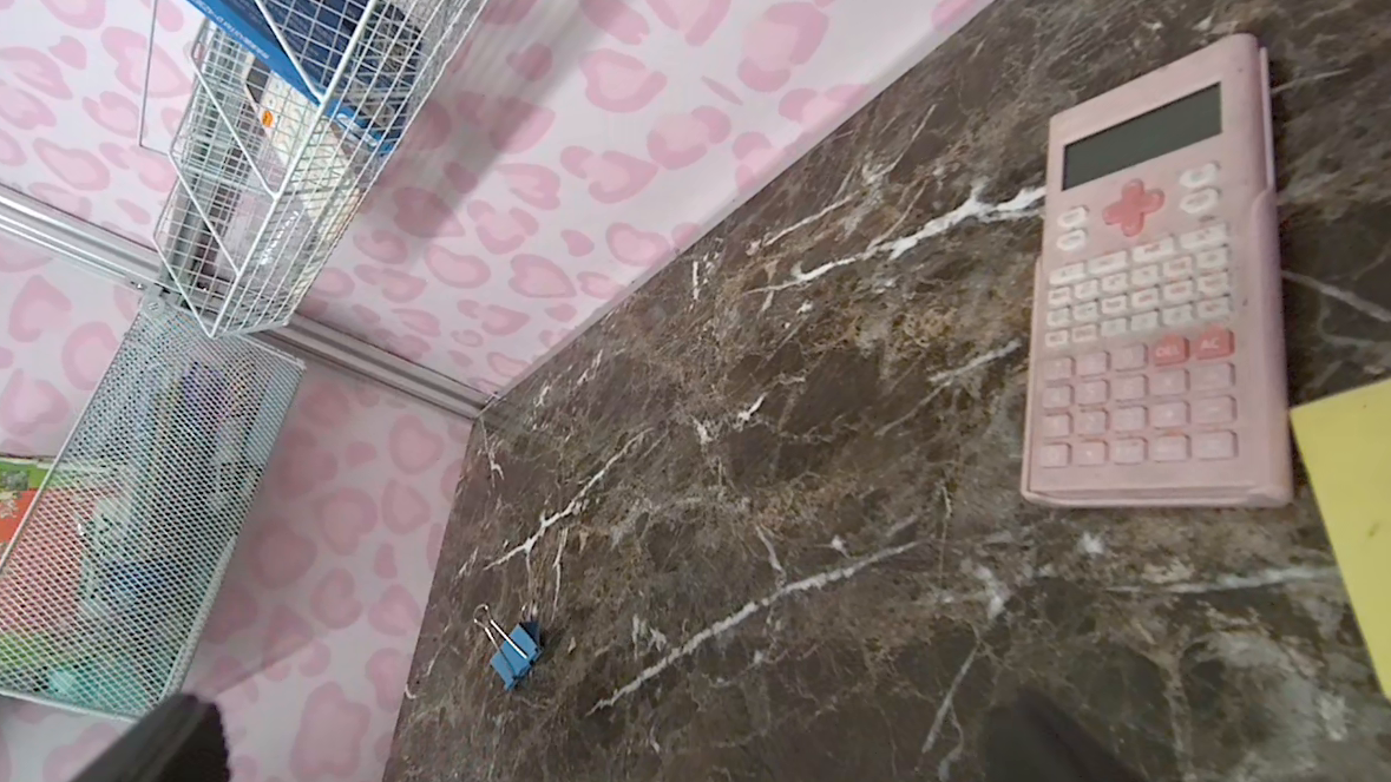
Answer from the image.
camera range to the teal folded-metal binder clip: 0.632 metres.
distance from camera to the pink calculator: 0.265 metres.
